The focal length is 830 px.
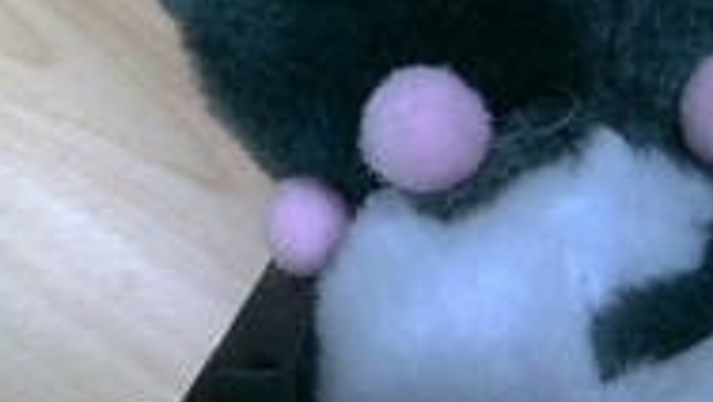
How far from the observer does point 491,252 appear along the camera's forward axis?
74 mm

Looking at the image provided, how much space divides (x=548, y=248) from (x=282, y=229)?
0.104ft

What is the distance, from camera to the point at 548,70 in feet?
0.242

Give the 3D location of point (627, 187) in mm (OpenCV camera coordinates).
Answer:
(25, -1, 72)

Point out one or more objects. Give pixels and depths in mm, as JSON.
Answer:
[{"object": "small plush toy", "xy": [513, 195], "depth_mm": 74}]

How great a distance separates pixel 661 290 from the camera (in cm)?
7.1

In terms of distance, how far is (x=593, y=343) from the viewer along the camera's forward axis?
6.9cm

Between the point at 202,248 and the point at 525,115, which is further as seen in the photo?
the point at 202,248

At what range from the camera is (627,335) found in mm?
69

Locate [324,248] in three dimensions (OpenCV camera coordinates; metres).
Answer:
(-0.003, 0.005, 0.090)

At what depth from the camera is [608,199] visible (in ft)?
0.236

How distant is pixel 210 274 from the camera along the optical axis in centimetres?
17.8

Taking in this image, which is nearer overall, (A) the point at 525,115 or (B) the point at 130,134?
(A) the point at 525,115

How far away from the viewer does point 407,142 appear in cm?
7.3

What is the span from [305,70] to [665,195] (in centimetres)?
3.5

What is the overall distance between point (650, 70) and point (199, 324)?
4.95 inches
